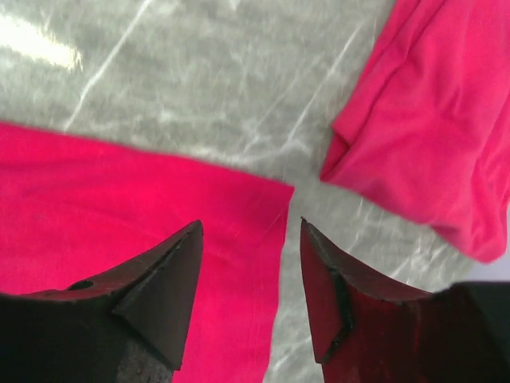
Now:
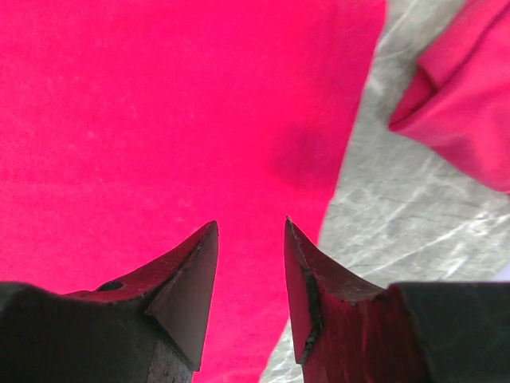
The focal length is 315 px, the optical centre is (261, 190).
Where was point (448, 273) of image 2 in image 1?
hidden
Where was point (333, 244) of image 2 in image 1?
[294, 294]
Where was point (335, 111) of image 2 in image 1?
[275, 170]
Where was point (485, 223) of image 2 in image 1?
[424, 259]
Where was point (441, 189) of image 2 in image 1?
[378, 230]
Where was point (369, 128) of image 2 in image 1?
[305, 182]
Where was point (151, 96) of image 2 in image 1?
[118, 169]
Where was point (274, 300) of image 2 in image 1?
[244, 363]
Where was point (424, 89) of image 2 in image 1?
[341, 147]
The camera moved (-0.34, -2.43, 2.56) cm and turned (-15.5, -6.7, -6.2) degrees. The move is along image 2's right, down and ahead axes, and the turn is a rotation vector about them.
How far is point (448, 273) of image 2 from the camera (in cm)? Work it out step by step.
Same point in image 1: hidden, so can't triangulate
Depth ≈ 29.7 cm
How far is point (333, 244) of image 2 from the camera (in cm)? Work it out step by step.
Same point in image 1: (294, 294)
Lens distortion: small
With the camera's turn undone = (294, 294) rotated by (15.5, 6.7, 6.2) degrees = (323, 211)
Disparity in y = 211 − 244 = -33 px
Pixels from centre = 211 − 190 = 21 px
Depth = (focal length × move down − pixels from centre × move ahead) / disparity = (315 × (-2.43) − 21 × 2.56) / (-33) = (-765.45 − 53.76) / (-33) = -819.21 / (-33) = 24.8 cm
